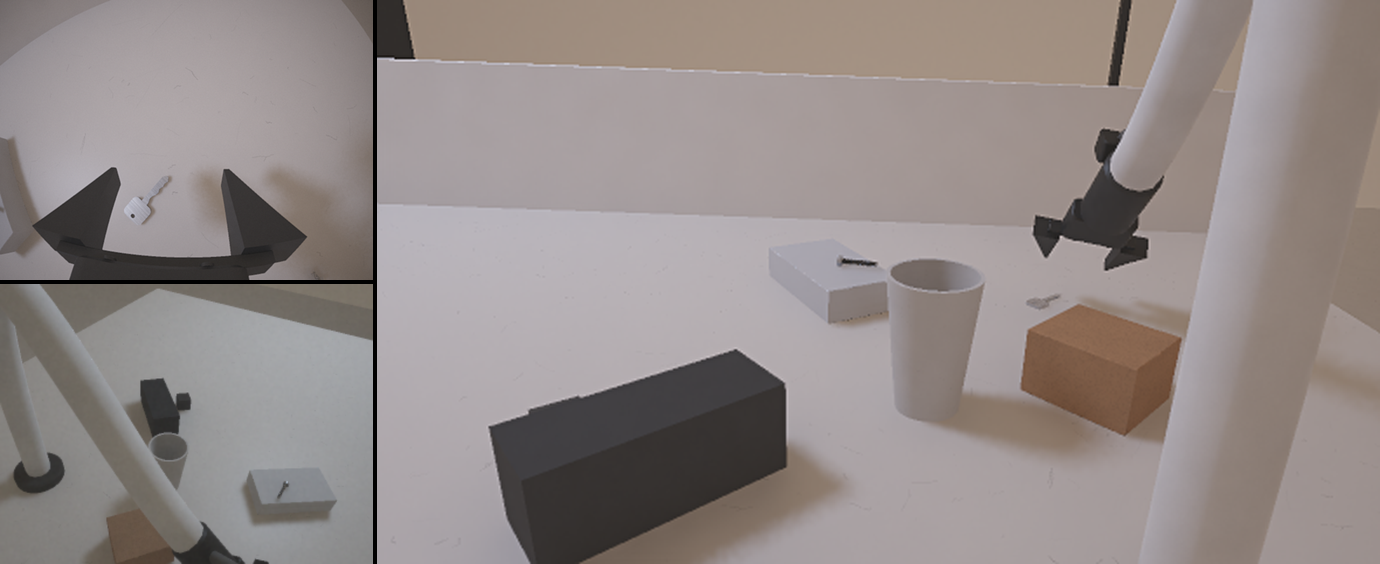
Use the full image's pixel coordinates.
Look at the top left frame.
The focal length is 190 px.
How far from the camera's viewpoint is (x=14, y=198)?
15.7 centimetres

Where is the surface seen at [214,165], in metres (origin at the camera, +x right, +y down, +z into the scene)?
(0.023, 0.020, 0.150)

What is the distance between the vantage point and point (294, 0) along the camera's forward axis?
182 millimetres

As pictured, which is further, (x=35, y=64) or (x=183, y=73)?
(x=35, y=64)

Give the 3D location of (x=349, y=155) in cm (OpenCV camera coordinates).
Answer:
(15.6, 1.5, 13.2)

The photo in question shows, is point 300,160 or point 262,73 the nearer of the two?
point 300,160

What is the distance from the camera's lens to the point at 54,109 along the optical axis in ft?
0.625

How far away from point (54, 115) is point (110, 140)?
0.094m

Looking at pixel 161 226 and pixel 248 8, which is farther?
pixel 248 8

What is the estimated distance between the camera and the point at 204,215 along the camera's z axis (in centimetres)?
14.2

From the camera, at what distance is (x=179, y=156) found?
0.511 feet

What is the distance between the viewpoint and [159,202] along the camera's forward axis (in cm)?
14.9

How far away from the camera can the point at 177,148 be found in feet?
0.518

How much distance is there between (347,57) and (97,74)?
300 millimetres

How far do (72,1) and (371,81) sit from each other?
441mm

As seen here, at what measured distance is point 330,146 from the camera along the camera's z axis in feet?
0.452

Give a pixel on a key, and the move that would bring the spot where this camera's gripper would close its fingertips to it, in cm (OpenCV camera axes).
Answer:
[142,204], offset (-2.7, 3.2, 4.1)

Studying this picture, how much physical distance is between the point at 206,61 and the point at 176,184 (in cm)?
11.9
